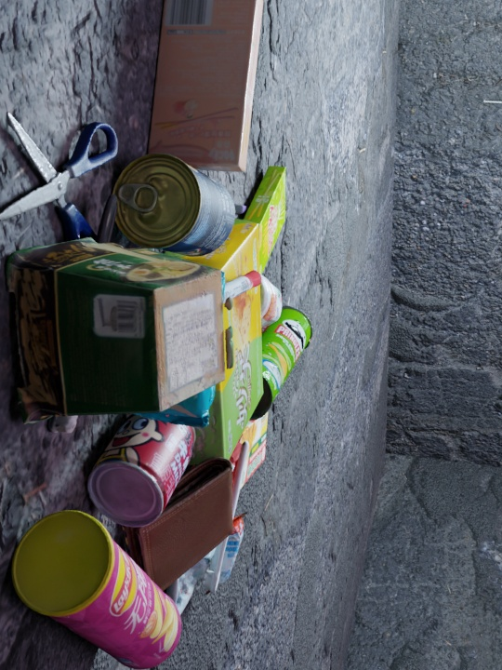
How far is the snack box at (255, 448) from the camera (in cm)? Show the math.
Edges: (269, 413), (245, 482)
True size parallel to the image plane: about 9.7 cm
Apparent size = sqrt((269 - 245)^2 + (482 - 413)^2) = 73 px
Focal length: about 850 px
Depth = focal length * true size / apparent size = 850 * 9.7 / 73 = 112.9 cm
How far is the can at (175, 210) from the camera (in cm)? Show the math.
Edges: (116, 205), (235, 205)
True size parallel to the image plane: about 10.1 cm
Apparent size = 235 - 116 = 119 px
Depth = focal length * true size / apparent size = 850 * 10.1 / 119 = 72.1 cm
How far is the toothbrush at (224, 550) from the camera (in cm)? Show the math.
Edges: (249, 445), (212, 593)
True size parallel to the image plane: about 17.1 cm
Apparent size = sqrt((249 - 212)^2 + (593 - 445)^2) = 153 px
Depth = focal length * true size / apparent size = 850 * 17.1 / 153 = 95.0 cm
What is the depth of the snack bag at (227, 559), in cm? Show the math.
Edges: (239, 514), (210, 593)
True size parallel to the image plane: about 9.8 cm
Apparent size = sqrt((239 - 210)^2 + (593 - 514)^2) = 84 px
Depth = focal length * true size / apparent size = 850 * 9.8 / 84 = 99.2 cm
